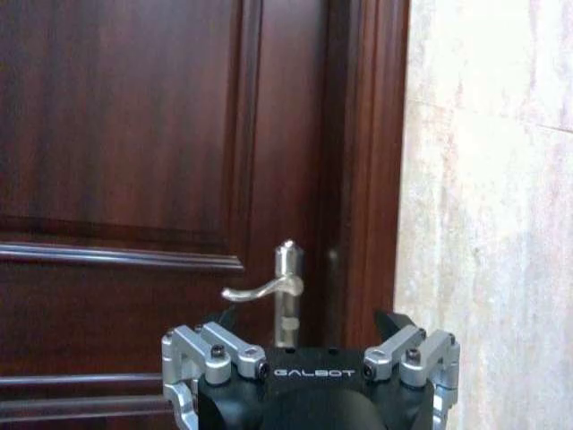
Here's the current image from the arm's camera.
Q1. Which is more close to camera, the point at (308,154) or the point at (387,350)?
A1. The point at (387,350)

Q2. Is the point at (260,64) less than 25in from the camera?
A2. Yes

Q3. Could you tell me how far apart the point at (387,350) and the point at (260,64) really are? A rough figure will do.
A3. 16in

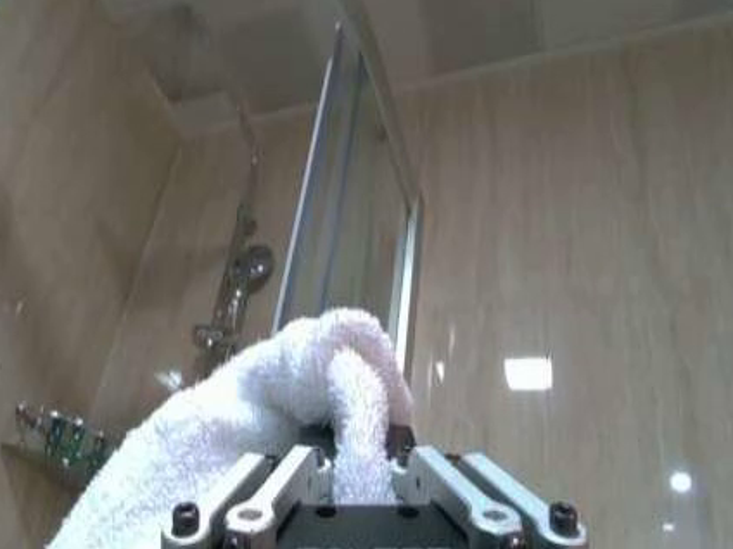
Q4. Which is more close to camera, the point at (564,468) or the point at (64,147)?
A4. The point at (564,468)

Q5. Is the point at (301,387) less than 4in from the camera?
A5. No

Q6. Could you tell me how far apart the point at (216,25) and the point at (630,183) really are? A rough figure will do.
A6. 42in

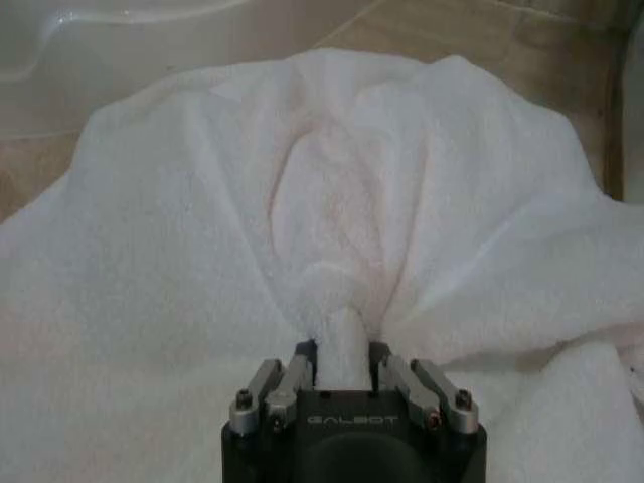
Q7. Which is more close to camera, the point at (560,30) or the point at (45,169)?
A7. The point at (45,169)

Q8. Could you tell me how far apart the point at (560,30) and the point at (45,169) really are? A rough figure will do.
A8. 31in

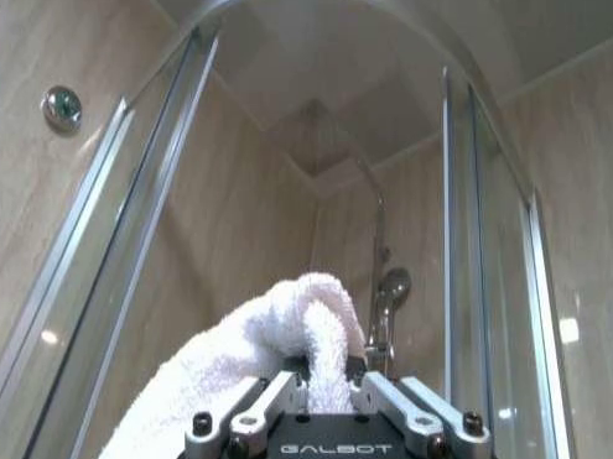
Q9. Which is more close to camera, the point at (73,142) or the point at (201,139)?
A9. The point at (73,142)

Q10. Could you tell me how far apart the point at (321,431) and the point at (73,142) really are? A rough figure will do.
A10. 44in

